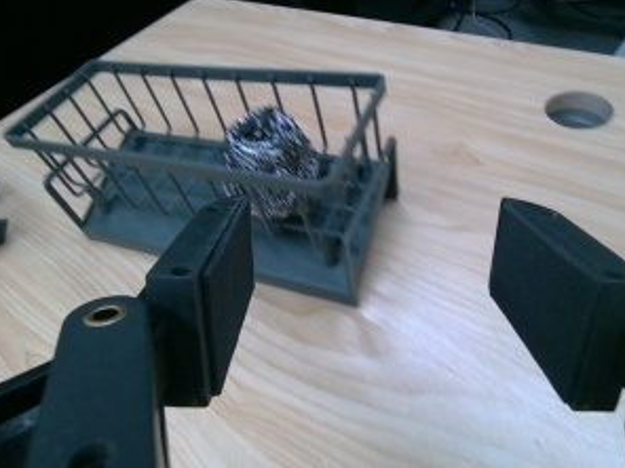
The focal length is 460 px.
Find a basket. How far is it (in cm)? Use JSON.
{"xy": [144, 142], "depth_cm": 37.2}
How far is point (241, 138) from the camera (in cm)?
24.9
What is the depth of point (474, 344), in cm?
25.1
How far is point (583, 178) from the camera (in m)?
0.316
